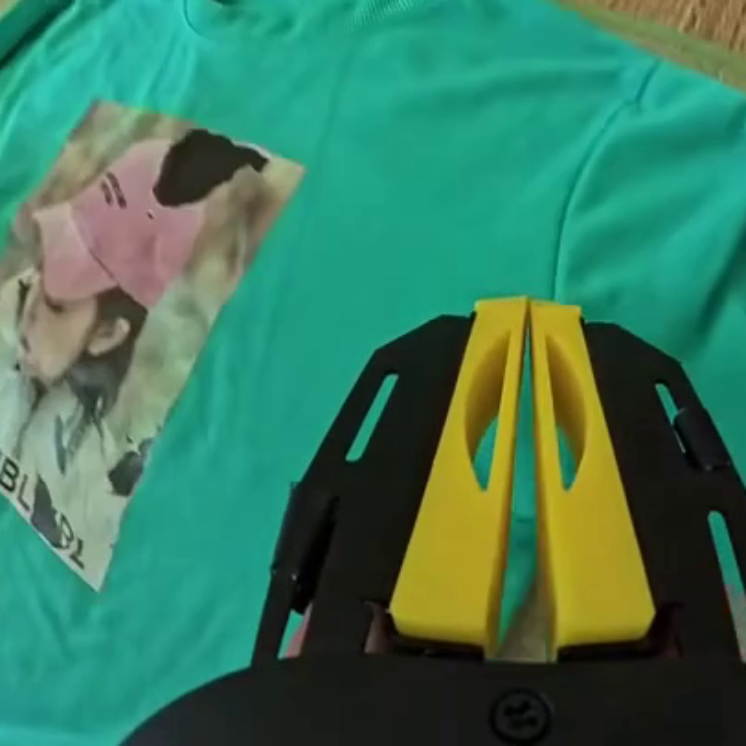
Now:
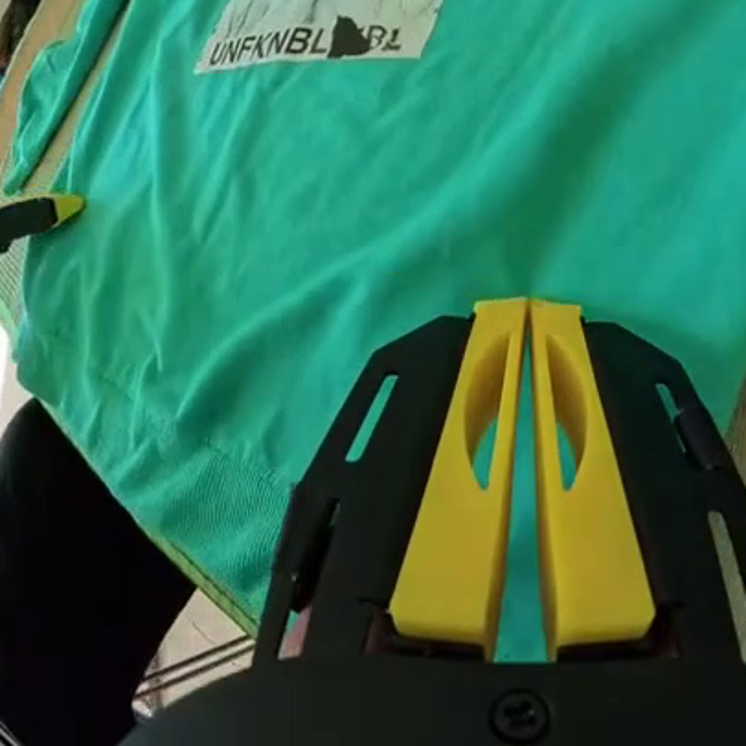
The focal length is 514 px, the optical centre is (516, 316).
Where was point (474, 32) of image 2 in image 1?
[140, 600]
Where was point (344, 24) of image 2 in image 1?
[43, 491]
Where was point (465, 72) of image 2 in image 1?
[132, 640]
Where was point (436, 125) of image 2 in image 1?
[112, 675]
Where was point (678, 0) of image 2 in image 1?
hidden
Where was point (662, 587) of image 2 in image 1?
on the gripper
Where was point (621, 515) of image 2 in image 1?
on the gripper
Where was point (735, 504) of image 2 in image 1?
on the gripper
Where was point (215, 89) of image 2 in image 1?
out of view
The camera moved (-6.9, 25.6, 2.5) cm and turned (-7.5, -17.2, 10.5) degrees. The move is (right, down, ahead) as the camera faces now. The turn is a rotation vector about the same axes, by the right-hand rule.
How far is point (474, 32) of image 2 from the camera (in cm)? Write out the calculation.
In image 1: (140, 600)
Lens distortion: too large to triangulate
Depth by eye ≈ 21.1 cm
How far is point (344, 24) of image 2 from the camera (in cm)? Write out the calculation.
In image 1: (43, 491)
Lens distortion: too large to triangulate
Depth by eye ≈ 24.3 cm
